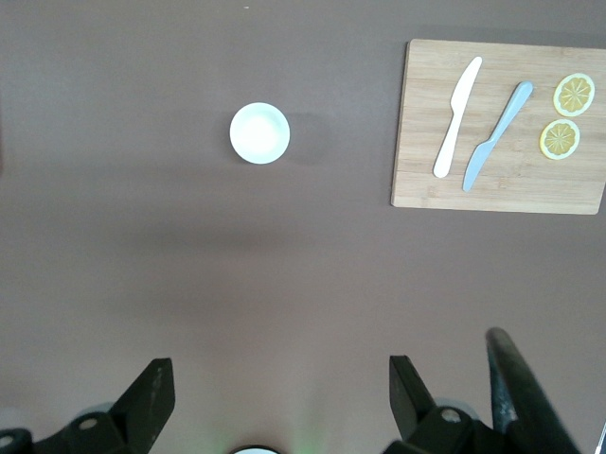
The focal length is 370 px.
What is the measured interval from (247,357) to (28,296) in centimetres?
37.6

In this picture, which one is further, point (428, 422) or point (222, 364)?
point (222, 364)

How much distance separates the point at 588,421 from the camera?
690mm

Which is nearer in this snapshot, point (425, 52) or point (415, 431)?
point (415, 431)

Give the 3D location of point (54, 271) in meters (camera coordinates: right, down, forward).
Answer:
(-0.407, 0.071, 0.590)

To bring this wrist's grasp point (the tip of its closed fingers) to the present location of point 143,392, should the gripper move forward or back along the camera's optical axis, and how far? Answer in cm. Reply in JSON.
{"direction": "back", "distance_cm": 4.2}

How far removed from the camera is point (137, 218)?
1.873 feet

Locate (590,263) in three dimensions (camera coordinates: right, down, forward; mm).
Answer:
(477, 59, 607)

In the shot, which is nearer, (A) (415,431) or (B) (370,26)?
(A) (415,431)

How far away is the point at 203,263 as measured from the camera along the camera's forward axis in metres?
0.59

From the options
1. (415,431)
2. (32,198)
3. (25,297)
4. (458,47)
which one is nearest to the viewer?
(415,431)

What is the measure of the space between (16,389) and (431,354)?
73.6cm

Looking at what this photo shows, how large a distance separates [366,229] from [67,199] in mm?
467

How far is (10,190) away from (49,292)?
0.566 feet

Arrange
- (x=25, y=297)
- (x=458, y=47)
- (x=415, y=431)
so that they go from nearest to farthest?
1. (x=415, y=431)
2. (x=458, y=47)
3. (x=25, y=297)

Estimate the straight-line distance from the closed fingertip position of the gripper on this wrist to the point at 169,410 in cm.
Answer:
4.9

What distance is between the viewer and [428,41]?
1.651 feet

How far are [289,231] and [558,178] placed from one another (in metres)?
0.42

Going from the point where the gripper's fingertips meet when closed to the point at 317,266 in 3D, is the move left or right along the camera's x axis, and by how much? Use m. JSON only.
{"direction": "right", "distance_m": 0.031}

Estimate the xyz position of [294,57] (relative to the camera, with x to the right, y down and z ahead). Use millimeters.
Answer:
(-16, -243, 518)

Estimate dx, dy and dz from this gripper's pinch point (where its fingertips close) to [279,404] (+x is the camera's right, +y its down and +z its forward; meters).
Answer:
(-0.035, 0.261, 0.501)

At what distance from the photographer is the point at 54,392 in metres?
0.65

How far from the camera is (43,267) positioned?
587 mm

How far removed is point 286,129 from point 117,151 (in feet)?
0.88

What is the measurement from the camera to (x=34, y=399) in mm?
650

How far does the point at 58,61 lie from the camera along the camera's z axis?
1.675ft

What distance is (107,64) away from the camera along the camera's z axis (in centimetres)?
51.4
